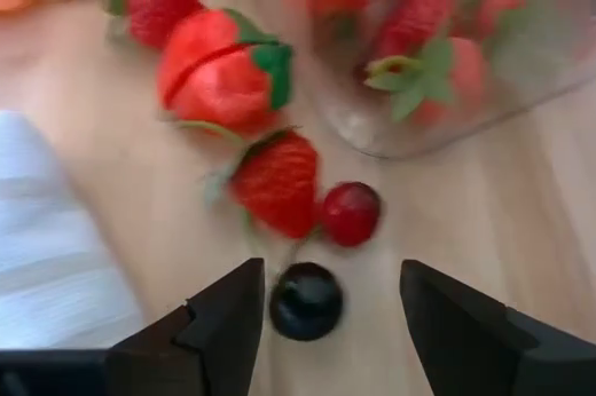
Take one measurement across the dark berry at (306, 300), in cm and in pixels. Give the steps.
Actual span ~ 2.4 cm
Endpoints: (306, 262), (306, 340)
Span in pixels = 340 - 262 = 78 px
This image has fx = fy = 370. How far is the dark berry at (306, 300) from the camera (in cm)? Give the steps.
Distance = focal length * actual span / span in pixels = 370 * 2.4 / 78 = 11.4 cm
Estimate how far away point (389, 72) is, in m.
0.134
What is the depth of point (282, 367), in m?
0.124
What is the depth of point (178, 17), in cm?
14.5
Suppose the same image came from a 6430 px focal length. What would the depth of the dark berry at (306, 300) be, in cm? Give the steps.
Distance = focal length * actual span / span in pixels = 6430 * 2.4 / 78 = 197.8 cm
